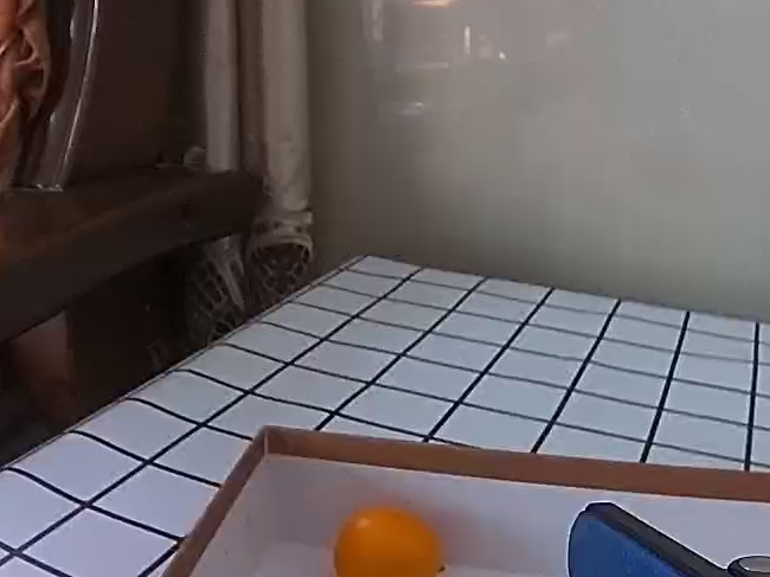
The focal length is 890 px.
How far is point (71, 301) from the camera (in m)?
0.476
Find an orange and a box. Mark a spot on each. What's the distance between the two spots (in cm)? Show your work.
Orange: at (386, 551), depth ≈ 26.7 cm
Box: at (636, 480), depth ≈ 26.6 cm
Difference across the image ≈ 8.4 cm
Depth difference = 26.7 - 26.6 = 0.1 cm
Distance = √(difference across the image² + depth difference²) = √(8.4² + 0.1²) = 8.4 cm
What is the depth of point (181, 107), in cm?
65.5
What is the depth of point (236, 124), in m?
0.654
